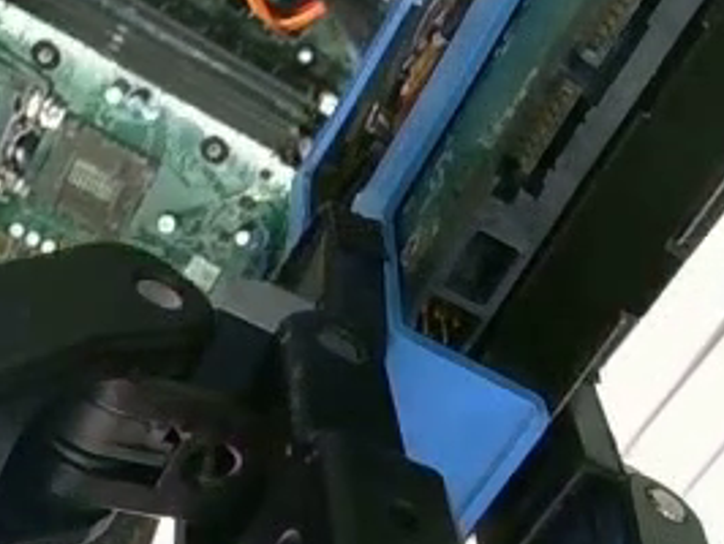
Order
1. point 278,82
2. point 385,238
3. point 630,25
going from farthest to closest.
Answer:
1. point 278,82
2. point 385,238
3. point 630,25

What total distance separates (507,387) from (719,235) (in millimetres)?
379

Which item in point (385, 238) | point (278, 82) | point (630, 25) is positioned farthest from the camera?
point (278, 82)

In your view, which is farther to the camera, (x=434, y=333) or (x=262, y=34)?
(x=262, y=34)

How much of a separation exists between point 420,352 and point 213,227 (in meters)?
0.349

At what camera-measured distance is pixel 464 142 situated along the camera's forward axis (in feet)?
0.473

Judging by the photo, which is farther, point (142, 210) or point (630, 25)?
point (142, 210)

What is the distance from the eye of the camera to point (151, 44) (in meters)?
0.427

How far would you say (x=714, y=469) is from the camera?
1.711 ft

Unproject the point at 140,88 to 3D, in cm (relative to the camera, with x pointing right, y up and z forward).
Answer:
(-8.8, 7.2, 43.8)

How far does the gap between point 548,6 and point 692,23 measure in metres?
0.020

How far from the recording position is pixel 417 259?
0.141 m

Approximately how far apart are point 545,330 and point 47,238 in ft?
1.219

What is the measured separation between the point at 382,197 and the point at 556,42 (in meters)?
0.041

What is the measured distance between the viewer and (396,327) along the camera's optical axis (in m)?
0.124

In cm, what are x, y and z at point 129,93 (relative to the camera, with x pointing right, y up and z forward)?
(-9.3, 7.0, 44.1)

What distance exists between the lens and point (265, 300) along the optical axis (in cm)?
12.6

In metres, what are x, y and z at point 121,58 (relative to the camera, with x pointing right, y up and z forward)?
(-0.093, 0.082, 0.431)

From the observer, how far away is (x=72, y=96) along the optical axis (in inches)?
17.45

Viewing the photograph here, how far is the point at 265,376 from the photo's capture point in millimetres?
115

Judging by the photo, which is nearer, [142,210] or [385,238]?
[385,238]

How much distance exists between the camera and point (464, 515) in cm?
12.7

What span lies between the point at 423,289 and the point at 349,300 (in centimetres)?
1.2
